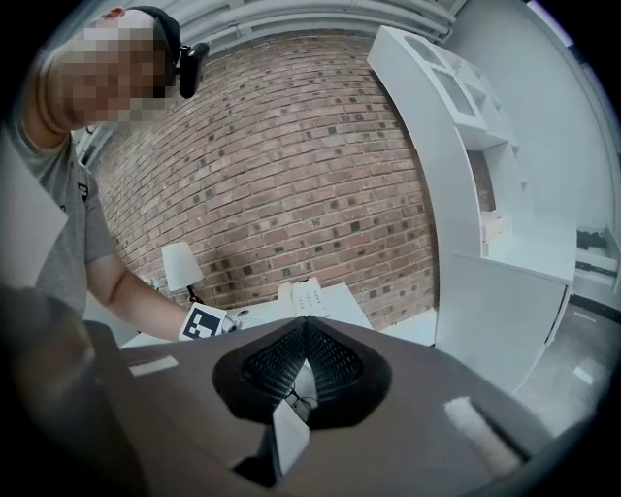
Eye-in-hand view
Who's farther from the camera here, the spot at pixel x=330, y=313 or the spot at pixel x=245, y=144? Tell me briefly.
The spot at pixel x=245, y=144, I'd say.
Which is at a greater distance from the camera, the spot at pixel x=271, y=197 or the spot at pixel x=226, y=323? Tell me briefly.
The spot at pixel x=271, y=197, by depth.
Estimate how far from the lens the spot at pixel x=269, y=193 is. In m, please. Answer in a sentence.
It's about 0.617 metres away.
